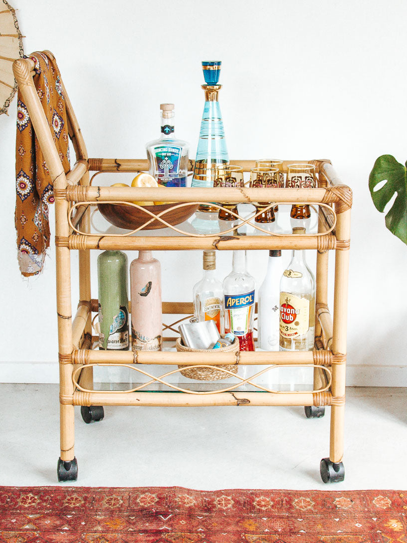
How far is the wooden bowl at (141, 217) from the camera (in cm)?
138.0
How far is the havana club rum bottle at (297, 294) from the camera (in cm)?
156.9
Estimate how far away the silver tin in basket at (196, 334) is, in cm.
149.2
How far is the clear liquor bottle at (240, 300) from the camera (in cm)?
156.2
